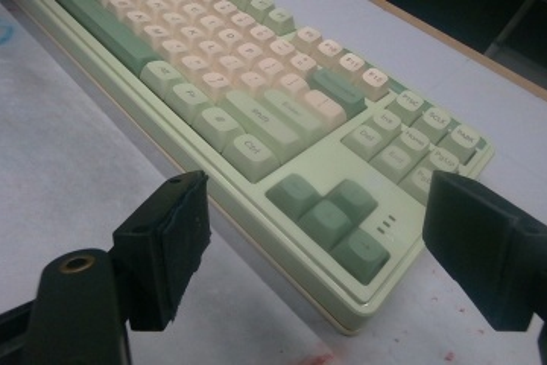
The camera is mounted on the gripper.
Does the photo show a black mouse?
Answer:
no
